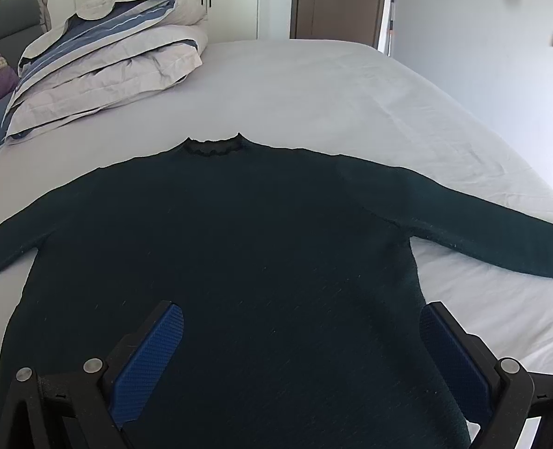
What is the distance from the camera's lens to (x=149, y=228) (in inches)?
12.99

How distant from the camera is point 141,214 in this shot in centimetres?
34.7

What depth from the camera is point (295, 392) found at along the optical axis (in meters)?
0.21

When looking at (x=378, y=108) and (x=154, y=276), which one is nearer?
(x=154, y=276)

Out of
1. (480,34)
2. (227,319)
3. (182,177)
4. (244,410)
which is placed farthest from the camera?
(480,34)

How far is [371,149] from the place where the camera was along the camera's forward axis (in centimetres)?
49.5

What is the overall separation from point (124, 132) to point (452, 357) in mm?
670

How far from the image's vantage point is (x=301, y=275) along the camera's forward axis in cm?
29.1

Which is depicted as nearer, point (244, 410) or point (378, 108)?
point (244, 410)

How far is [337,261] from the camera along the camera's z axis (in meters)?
0.30

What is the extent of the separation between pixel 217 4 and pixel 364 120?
2.64 metres

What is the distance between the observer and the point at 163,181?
39.5cm

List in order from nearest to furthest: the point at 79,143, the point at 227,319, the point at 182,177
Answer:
the point at 227,319
the point at 182,177
the point at 79,143

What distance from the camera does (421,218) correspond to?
13.58 inches

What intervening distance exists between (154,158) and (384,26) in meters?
3.04

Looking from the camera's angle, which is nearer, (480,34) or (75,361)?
(75,361)

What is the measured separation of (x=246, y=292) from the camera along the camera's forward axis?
0.28 meters

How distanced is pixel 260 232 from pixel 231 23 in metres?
2.91

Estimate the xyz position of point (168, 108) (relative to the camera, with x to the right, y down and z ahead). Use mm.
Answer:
(-269, -280, 635)

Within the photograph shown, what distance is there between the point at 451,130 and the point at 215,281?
62.2 centimetres

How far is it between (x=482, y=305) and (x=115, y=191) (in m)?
0.51

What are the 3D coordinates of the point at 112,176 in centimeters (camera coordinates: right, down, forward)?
(-26.4, -7.5, 40.6)

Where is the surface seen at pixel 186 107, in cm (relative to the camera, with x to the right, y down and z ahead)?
(-21.9, -27.7, 63.2)
